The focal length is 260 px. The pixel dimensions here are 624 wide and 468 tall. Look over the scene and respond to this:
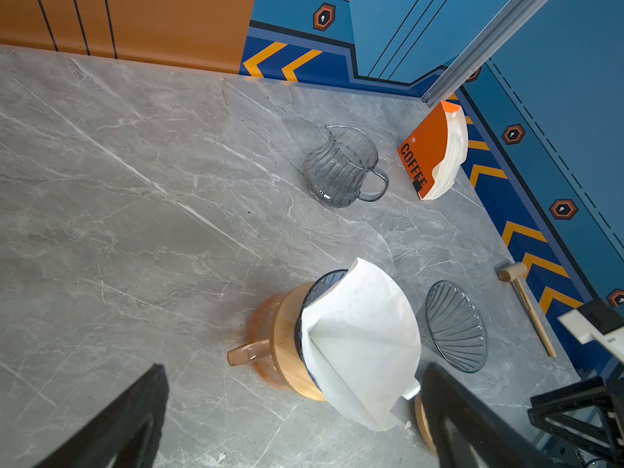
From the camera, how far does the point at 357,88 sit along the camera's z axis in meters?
0.68

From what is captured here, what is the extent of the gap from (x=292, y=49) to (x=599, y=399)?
2.079 feet

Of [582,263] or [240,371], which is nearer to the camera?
[240,371]

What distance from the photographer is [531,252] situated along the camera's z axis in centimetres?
68.3

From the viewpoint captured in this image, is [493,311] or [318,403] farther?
[493,311]

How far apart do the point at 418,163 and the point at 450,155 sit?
6.4 centimetres

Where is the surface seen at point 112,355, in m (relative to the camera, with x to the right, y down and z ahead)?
(-0.200, 0.114, 0.253)

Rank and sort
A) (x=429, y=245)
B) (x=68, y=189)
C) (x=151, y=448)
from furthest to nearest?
(x=429, y=245) > (x=68, y=189) > (x=151, y=448)

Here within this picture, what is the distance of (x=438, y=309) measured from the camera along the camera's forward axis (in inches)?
16.27

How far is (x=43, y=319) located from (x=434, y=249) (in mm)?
584

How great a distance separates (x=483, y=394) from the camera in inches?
17.78

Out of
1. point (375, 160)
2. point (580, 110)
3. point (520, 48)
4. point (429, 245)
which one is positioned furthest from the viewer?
point (520, 48)

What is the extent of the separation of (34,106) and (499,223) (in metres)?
0.95

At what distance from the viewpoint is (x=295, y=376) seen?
0.23 metres

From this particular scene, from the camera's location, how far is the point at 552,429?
1.002 ft

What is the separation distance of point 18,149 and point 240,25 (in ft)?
1.17

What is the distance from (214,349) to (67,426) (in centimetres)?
13.3

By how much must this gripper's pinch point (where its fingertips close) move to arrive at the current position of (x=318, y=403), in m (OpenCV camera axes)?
(0.013, 0.146, 0.232)

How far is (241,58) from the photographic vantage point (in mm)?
483

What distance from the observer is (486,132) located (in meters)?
0.72

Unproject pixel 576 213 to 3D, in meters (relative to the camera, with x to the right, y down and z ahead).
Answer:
(0.575, -0.043, 0.608)

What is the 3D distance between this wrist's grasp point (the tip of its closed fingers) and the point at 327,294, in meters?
0.10

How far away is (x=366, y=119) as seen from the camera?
1.991 ft

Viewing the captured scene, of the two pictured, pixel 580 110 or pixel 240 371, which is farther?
pixel 580 110

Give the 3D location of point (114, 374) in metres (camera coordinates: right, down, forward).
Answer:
(-0.194, 0.129, 0.248)

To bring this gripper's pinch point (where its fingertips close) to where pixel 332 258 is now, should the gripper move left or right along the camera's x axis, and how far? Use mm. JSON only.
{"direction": "right", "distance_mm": 36}

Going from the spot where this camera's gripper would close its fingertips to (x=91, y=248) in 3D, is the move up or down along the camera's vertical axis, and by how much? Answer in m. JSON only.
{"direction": "up", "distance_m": 0.034}
